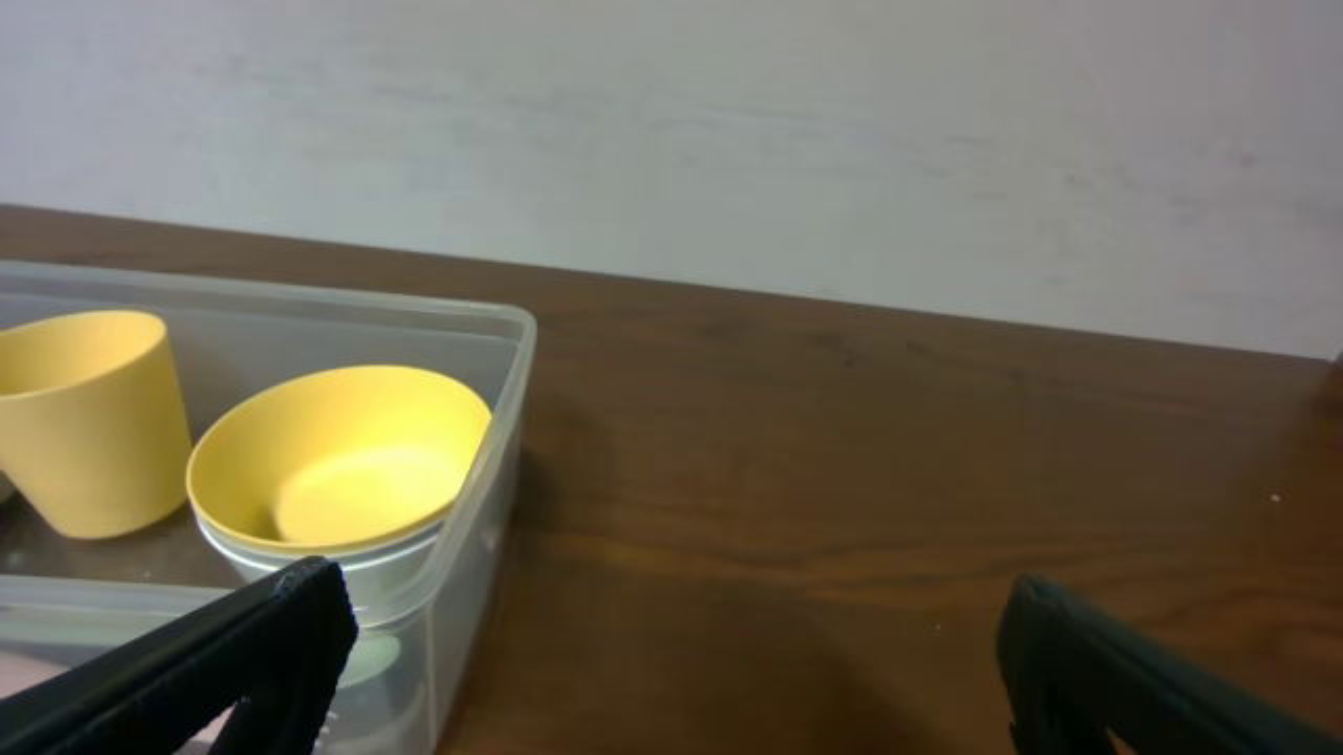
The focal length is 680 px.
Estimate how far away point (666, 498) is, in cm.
37.1
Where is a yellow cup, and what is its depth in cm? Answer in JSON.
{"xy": [87, 420], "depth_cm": 27.3}
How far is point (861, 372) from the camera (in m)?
0.510
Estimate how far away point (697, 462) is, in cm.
40.1
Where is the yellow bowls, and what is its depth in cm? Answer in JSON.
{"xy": [334, 472], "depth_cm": 33.2}
